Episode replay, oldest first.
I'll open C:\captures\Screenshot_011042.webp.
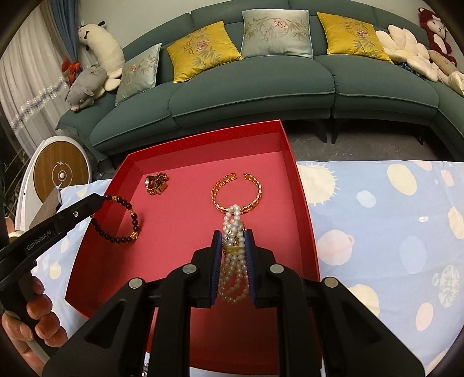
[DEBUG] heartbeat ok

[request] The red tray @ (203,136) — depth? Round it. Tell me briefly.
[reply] I'd say 23 cm.
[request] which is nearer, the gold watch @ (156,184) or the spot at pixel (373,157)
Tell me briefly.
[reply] The gold watch @ (156,184) is closest.
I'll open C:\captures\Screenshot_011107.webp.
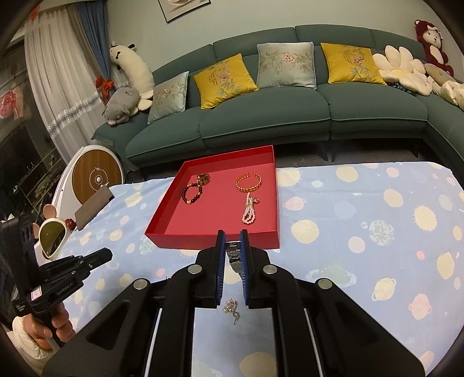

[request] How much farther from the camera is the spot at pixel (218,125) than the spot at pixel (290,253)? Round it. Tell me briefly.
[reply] Around 67 cm deeper.
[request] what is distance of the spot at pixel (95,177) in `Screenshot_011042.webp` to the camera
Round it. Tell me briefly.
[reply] Looks like 103 cm.
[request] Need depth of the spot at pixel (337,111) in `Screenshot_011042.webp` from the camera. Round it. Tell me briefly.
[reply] 62 cm.
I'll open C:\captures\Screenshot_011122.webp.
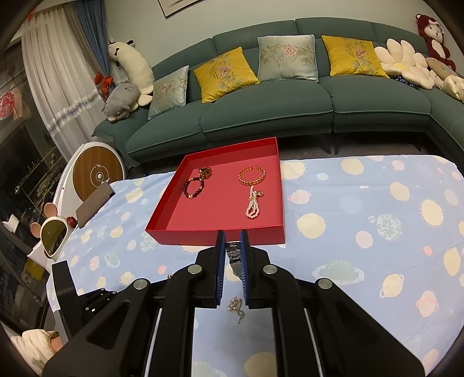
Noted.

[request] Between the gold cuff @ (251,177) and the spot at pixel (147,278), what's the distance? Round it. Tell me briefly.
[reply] About 30 cm apart.
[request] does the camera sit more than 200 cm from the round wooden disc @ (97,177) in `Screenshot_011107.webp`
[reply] Nope
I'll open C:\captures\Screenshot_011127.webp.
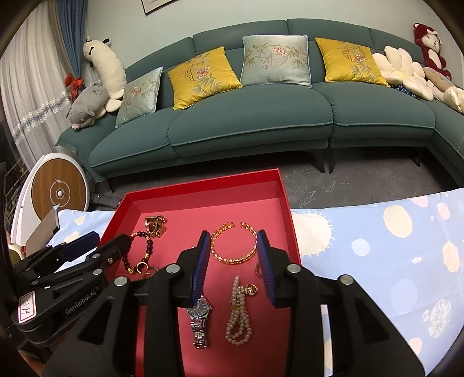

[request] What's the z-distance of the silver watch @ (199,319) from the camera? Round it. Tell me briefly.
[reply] About 13 cm from the camera.
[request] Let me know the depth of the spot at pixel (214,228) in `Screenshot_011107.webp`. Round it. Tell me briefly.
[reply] I'd estimate 33 cm.
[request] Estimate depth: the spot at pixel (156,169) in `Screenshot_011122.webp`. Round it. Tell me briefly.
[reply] About 150 cm from the camera.
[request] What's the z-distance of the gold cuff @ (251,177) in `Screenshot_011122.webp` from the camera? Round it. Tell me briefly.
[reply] About 39 cm from the camera.
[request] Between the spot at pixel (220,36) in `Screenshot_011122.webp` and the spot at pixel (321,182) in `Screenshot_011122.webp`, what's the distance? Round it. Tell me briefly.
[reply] Straight line: 150 cm.
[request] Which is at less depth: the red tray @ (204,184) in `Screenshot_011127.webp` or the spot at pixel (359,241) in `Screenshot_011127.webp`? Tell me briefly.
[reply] The spot at pixel (359,241) in `Screenshot_011127.webp` is nearer.
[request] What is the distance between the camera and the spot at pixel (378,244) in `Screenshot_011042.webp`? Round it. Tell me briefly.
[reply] Depth: 12 cm.
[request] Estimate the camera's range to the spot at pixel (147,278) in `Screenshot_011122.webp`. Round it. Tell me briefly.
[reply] 27 cm.
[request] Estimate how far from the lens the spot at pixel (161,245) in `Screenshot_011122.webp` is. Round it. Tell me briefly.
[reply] It's about 32 cm away.
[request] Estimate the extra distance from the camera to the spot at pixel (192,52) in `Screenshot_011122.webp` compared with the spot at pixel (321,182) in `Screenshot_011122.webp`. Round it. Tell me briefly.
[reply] By about 90 cm.
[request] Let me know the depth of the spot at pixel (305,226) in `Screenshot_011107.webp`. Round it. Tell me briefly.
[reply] Somewhere near 27 cm.
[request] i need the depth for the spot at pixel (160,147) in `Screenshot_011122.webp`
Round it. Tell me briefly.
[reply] Approximately 109 cm.
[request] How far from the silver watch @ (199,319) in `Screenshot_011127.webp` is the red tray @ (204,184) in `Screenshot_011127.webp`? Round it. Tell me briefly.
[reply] Around 16 cm, point to point.
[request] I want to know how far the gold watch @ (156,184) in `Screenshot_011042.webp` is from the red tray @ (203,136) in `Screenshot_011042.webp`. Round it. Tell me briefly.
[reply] Roughly 10 cm.
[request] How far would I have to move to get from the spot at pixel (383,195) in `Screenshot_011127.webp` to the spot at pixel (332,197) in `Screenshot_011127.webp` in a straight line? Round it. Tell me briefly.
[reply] Best guess: 28 cm.
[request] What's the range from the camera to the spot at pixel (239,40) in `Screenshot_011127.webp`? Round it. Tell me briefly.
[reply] The camera is 92 cm from the spot at pixel (239,40) in `Screenshot_011127.webp`.
